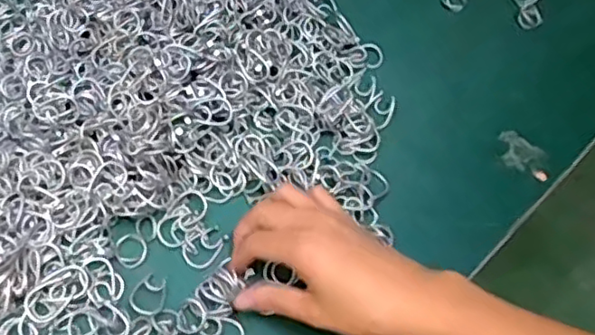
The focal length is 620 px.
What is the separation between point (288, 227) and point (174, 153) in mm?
110

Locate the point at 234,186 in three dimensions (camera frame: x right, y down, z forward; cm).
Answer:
(-4.7, 1.3, 45.4)

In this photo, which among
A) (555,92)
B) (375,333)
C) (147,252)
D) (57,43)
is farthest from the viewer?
(555,92)

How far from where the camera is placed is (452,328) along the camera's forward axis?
0.36 metres

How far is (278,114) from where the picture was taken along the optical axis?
0.49 metres

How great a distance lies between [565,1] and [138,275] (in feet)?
1.48

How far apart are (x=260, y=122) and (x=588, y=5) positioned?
13.16 inches

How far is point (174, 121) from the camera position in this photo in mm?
443

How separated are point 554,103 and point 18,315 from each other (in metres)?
0.44

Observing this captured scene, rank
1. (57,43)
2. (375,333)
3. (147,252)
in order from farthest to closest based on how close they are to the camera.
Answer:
(57,43) → (147,252) → (375,333)

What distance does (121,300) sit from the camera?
0.41 metres

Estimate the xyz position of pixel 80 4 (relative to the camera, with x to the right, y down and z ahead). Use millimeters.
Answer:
(-189, -142, 515)

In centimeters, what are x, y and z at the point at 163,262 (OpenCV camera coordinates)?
(-9.4, 6.5, 42.9)

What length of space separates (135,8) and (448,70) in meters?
0.28

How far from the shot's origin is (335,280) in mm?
365

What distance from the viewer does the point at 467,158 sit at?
19.76 inches

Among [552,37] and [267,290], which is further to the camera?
[552,37]

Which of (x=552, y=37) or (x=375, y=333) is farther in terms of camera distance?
(x=552, y=37)

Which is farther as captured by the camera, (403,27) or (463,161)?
(403,27)

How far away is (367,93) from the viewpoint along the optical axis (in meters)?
0.51

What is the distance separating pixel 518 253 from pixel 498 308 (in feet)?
2.89

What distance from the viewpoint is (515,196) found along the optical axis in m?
0.49

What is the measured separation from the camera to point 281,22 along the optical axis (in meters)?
0.53
